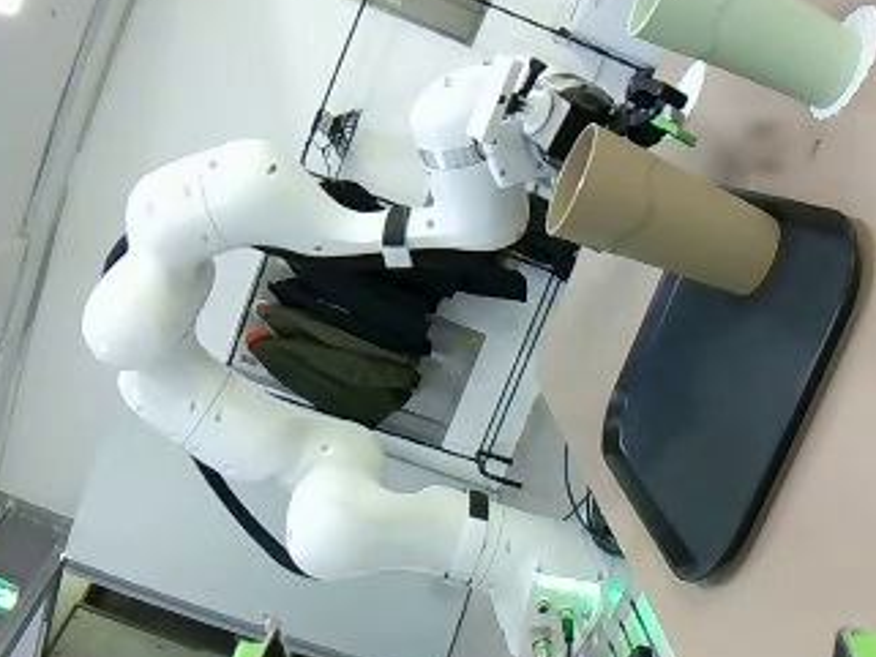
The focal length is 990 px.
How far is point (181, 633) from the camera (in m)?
4.521
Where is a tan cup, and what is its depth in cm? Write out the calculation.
Location: (626, 200)
Endpoints: (559, 176), (772, 253)
Size in the image = √((772 - 559)² + (253 - 176)²) = 226 px
Real size ≈ 16.3 cm
Distance from the camera = focal length × real size / size in the image = 990 × 16.3 / 226 = 71.4 cm
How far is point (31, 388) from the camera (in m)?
4.493
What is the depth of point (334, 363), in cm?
418.7
